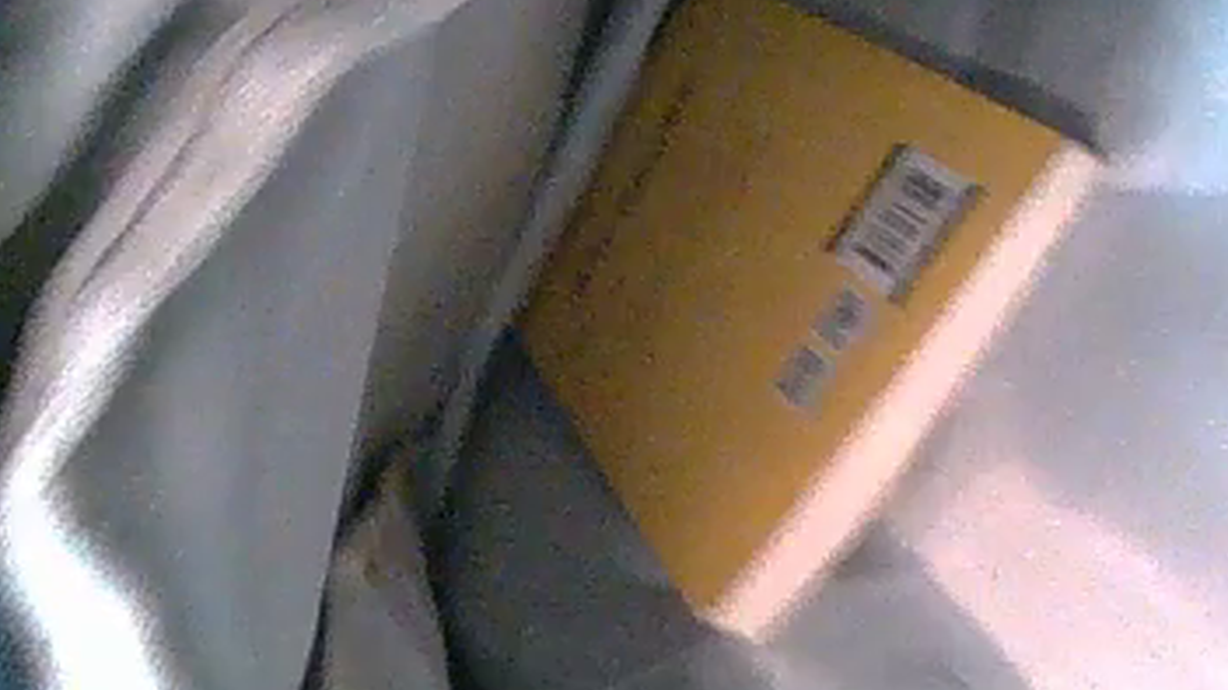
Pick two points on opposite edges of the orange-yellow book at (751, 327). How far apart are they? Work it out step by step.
Physical size: about 13.3 cm
Edges: (638, 523), (907, 60)
Apparent size = sqrt((907 - 638)^2 + (523 - 60)^2) = 535 px
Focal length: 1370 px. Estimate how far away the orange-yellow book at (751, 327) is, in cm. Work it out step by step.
Depth = focal length * physical size / apparent size = 1370 * 13.3 / 535 = 34.1 cm
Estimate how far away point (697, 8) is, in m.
0.380
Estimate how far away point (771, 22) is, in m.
0.360
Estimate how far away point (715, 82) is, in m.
0.369
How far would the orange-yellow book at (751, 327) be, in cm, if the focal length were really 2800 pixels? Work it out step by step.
Depth = focal length * physical size / apparent size = 2800 * 13.3 / 535 = 69.6 cm
